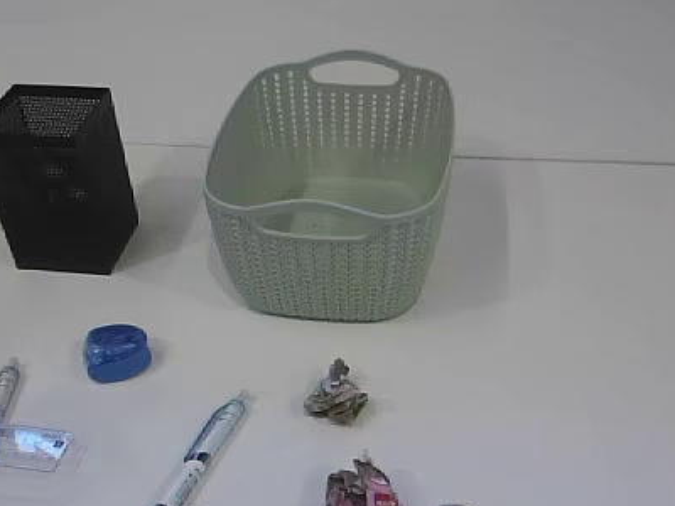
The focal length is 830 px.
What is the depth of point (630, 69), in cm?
81.2
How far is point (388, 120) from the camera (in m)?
0.647
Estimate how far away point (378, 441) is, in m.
0.475
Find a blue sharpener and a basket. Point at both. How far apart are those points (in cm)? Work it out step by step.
Blue sharpener: pixel (117, 348), depth ≈ 50.8 cm
Basket: pixel (326, 181), depth ≈ 68.0 cm
Difference across the image ≈ 19.0 cm
Depth difference = 68.0 − 50.8 = 17.2 cm
Straight-line distance = √(difference across the image² + depth difference²) = √(19.0² + 17.2²) = 25.6 cm
